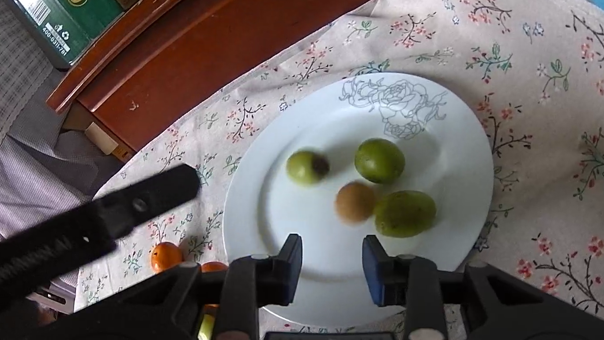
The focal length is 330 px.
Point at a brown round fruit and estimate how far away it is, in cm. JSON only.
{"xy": [354, 204], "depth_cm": 19.8}
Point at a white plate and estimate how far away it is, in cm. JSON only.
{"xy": [442, 140], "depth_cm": 21.5}
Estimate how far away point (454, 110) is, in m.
0.219
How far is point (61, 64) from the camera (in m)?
0.583
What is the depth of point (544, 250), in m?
0.150
